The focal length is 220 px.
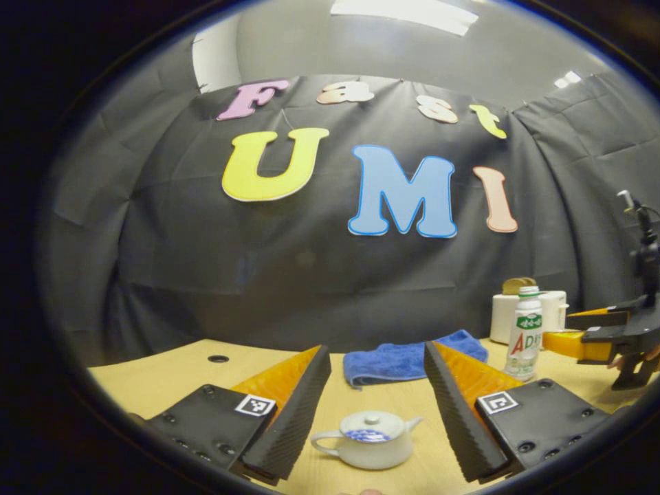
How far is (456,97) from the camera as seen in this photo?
0.75 metres

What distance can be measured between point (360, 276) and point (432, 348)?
503mm

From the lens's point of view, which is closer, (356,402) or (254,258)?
(356,402)

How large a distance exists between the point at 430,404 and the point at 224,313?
24.27 inches

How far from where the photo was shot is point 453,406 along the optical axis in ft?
0.18

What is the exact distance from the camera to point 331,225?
0.64m

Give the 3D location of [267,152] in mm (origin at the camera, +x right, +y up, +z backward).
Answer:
(-234, 371, -675)

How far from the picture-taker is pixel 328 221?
636 millimetres

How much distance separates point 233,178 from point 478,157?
95.5 cm

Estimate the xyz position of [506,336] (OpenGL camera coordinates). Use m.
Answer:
(0.509, -0.311, -0.438)

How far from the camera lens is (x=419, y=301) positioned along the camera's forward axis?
60.5 cm

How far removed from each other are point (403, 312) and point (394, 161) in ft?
1.86

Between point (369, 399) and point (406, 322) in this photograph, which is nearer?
point (369, 399)

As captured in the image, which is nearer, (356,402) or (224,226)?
(356,402)

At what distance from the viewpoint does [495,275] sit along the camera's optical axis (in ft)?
2.01

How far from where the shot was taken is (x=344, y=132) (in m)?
0.69

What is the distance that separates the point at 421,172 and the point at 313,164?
37.1 centimetres

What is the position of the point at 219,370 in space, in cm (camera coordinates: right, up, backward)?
(-29.8, -34.1, -41.3)

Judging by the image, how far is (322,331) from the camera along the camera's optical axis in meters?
0.60

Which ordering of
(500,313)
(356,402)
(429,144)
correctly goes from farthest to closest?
(429,144) > (500,313) > (356,402)

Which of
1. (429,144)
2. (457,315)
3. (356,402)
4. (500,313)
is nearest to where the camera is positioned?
(356,402)

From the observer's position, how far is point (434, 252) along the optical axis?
2.054 ft

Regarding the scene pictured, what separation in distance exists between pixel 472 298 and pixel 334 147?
0.76 m
